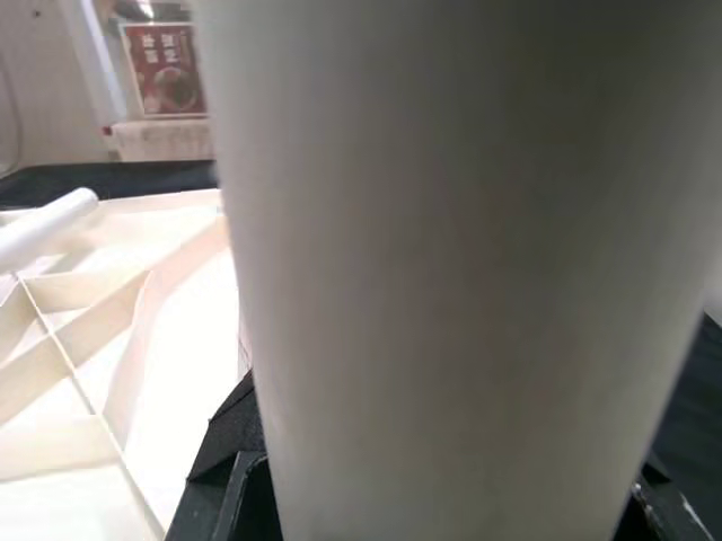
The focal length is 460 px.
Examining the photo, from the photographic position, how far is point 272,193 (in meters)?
0.049

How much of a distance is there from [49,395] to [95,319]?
56 millimetres

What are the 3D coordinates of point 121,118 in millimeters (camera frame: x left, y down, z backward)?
(537, -325, -1005)

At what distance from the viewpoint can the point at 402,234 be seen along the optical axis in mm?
46

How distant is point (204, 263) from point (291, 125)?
0.379 m

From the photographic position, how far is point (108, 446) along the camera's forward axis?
9.10 inches

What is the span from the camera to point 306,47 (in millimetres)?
42

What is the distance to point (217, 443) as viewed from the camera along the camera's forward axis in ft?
0.222

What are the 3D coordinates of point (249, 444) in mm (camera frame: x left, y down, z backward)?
(17, 26, -67)

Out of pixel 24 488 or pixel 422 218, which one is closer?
pixel 422 218

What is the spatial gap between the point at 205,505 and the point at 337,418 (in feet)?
0.074

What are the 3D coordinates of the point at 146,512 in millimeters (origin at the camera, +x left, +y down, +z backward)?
(99, 113, -207)

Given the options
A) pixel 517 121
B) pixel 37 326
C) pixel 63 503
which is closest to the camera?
pixel 517 121

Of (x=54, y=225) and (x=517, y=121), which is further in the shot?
(x=54, y=225)

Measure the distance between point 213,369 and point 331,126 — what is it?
10.75 inches

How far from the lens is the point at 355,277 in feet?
0.161

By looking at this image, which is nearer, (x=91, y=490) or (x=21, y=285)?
(x=91, y=490)

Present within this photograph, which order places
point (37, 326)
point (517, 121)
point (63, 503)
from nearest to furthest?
point (517, 121), point (63, 503), point (37, 326)

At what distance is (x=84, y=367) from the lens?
0.290m

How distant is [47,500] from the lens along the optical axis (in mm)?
213

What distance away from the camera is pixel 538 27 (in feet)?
0.122

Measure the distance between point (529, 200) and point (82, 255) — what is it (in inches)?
18.43

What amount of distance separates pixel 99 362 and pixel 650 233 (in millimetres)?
327
